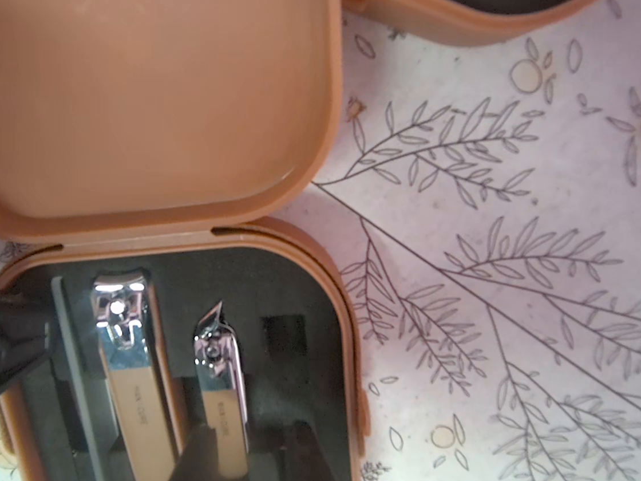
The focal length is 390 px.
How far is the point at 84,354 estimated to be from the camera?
0.340ft

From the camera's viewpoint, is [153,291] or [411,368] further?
[411,368]

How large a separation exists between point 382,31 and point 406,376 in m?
0.092

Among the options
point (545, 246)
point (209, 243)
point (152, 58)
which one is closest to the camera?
point (152, 58)

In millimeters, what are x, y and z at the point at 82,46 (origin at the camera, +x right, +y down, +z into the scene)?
(-49, -37, 71)

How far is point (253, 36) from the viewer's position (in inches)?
2.96

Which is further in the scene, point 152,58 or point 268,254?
point 268,254

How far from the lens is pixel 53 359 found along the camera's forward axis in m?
0.104

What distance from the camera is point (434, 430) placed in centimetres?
13.1

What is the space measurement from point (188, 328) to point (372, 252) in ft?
0.186

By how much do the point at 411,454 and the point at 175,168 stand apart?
0.366 ft

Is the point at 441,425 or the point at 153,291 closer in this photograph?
the point at 153,291

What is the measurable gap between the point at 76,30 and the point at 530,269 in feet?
0.413

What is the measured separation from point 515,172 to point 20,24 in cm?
12.2

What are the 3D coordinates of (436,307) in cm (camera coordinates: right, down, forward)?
(3.2, 1.8, 12.1)

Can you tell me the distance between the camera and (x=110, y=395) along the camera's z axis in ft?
0.349

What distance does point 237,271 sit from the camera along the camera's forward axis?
100 millimetres

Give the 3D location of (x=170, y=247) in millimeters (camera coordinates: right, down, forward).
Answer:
(-39, 2, 95)

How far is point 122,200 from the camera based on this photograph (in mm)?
92

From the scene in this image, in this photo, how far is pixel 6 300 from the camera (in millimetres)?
88

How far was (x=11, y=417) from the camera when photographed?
0.341 feet

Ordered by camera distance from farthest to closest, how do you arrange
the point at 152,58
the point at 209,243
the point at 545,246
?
the point at 545,246 > the point at 209,243 > the point at 152,58
